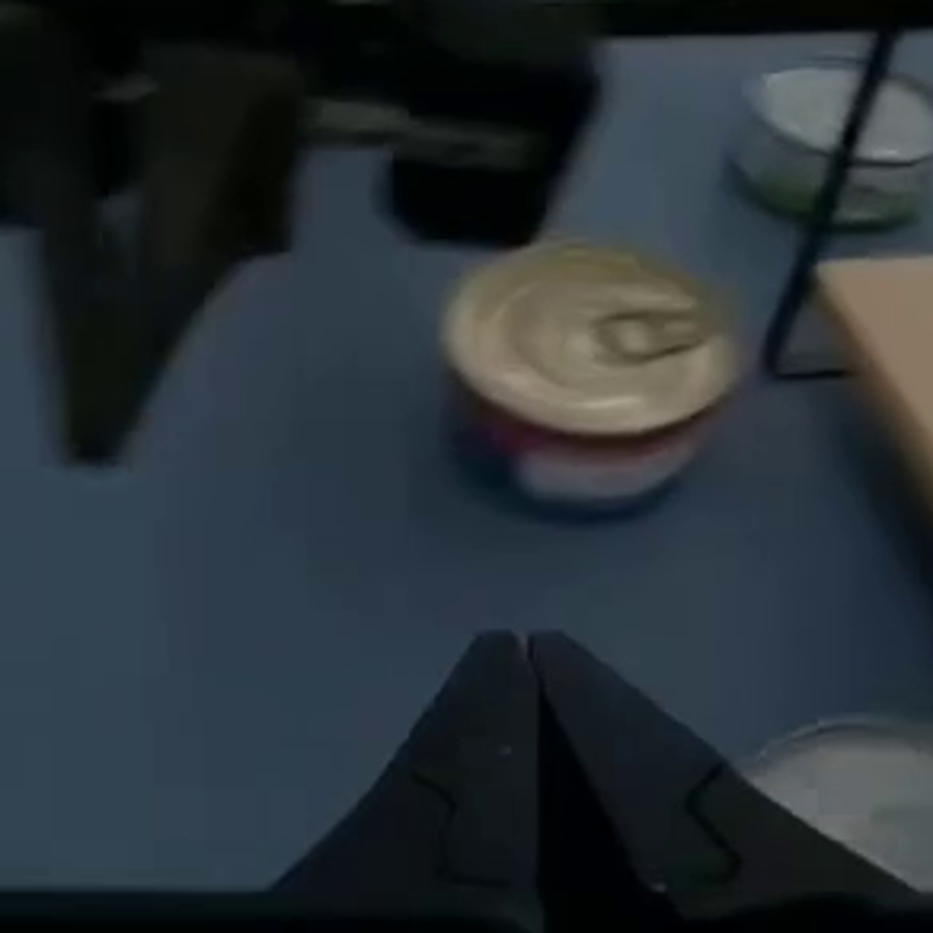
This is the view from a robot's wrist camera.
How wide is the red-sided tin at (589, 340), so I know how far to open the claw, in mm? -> Around 83mm
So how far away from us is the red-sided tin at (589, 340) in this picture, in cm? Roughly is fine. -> Around 31cm
